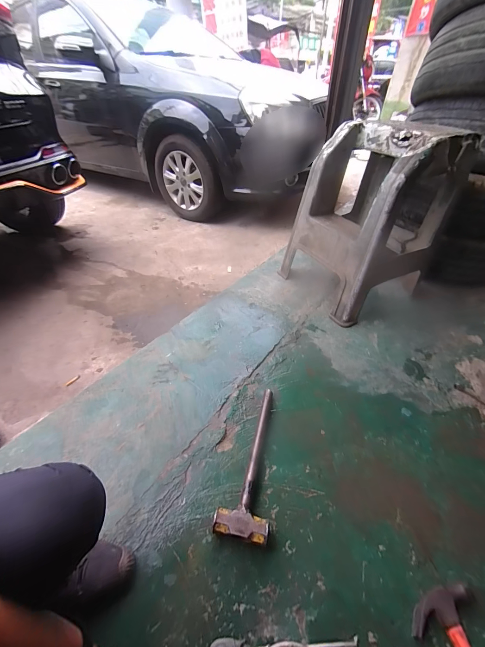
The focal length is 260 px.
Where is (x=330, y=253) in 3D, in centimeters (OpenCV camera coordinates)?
(33.1, -26.3, 97.5)

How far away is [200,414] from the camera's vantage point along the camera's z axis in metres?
0.756

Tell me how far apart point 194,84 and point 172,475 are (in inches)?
80.26

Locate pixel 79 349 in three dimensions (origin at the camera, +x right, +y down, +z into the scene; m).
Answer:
(-0.644, 0.102, 1.059)

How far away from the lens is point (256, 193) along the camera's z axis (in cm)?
168.6

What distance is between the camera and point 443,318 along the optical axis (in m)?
1.011

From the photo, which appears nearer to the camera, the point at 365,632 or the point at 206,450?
the point at 365,632

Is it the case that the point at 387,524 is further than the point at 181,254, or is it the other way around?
the point at 181,254

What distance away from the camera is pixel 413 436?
2.278ft

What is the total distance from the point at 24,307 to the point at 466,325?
191.5 centimetres

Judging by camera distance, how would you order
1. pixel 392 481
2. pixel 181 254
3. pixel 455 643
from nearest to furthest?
pixel 455 643, pixel 392 481, pixel 181 254

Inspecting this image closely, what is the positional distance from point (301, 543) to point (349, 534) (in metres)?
0.108

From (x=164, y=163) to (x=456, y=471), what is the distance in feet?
7.153

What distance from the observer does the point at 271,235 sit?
1766mm

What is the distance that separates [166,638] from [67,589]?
191 mm

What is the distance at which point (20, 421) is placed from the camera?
84.6 cm

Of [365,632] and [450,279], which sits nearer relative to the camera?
[365,632]

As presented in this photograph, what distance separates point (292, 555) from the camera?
21.34 inches

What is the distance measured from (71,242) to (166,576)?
191.3 cm

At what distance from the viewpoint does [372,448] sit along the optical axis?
0.682m

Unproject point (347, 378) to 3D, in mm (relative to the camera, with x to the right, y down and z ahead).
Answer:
(338, 174, 846)

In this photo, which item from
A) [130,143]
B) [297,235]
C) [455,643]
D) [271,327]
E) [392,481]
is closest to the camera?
[455,643]

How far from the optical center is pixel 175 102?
5.251 feet
